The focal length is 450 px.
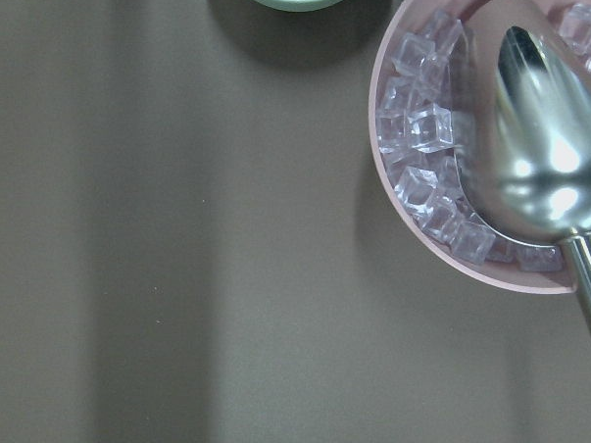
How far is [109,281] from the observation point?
0.342 m

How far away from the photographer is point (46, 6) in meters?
0.335

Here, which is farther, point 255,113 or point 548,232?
point 255,113

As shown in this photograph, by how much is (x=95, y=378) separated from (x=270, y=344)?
13.5 centimetres

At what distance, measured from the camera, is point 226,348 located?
34.4 cm

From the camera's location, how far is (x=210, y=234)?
0.341m

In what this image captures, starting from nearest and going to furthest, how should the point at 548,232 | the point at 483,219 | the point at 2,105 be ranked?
the point at 548,232
the point at 483,219
the point at 2,105

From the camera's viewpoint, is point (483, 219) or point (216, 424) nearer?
point (483, 219)

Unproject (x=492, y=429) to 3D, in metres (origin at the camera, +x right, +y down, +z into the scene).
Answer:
(0.152, 0.161, 0.347)

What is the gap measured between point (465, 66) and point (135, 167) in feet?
0.784

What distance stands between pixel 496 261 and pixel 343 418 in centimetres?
16.6

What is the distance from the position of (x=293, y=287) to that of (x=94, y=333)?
154 mm

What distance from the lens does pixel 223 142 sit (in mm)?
339

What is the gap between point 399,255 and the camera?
1.125 feet

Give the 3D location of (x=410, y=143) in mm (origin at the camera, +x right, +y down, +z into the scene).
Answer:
(71, -48, 281)

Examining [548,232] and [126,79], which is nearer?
[548,232]

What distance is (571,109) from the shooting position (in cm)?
24.5

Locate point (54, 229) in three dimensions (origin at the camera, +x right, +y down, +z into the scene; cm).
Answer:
(-18.0, 0.6, 34.0)

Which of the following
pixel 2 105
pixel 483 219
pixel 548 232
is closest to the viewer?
pixel 548 232

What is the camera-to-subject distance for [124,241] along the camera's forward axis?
13.41 inches

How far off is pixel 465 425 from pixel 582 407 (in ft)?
0.304

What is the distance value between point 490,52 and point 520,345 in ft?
0.713

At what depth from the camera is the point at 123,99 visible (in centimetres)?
33.8
